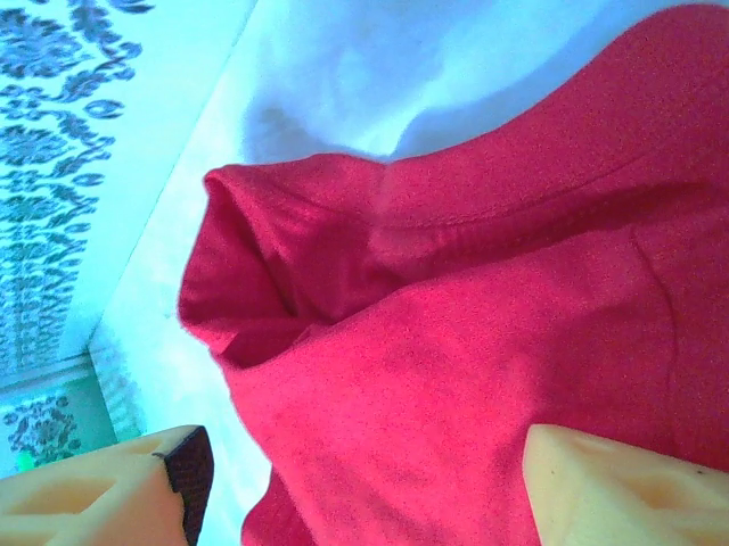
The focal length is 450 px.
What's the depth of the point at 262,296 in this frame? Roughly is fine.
16 cm

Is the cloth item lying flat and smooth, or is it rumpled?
Rumpled, with loose folds

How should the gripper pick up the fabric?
Pinch a raised fold gently between the fingers and lift slowly so the fabric doesn't snag or slip.

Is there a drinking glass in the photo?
No, there isn't.

